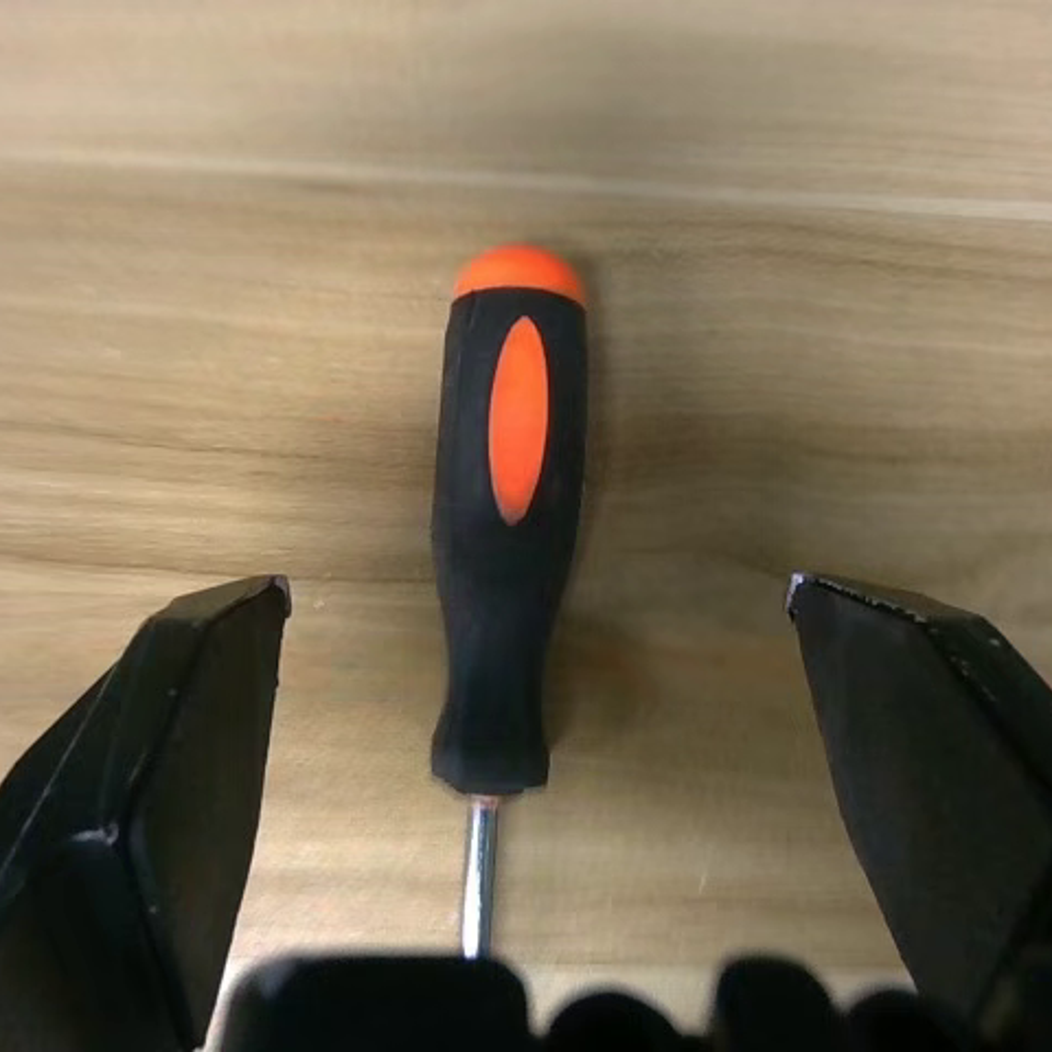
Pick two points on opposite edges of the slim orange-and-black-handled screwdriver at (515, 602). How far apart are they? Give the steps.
Real span ~ 1.9 cm
Edges: (440, 597), (558, 605)
Apparent span = sqrt((558 - 440)**2 + (605 - 597)**2) = 118 px
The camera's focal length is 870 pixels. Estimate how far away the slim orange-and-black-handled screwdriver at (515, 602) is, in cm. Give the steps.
Depth = focal length * real span / apparent span = 870 * 1.9 / 118 = 14.0 cm
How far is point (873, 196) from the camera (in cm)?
16.9
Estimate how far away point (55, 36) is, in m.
0.171
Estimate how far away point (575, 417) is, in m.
0.138
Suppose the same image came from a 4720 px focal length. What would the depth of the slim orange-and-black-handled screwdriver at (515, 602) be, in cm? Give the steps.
Depth = focal length * real span / apparent span = 4720 * 1.9 / 118 = 76.0 cm
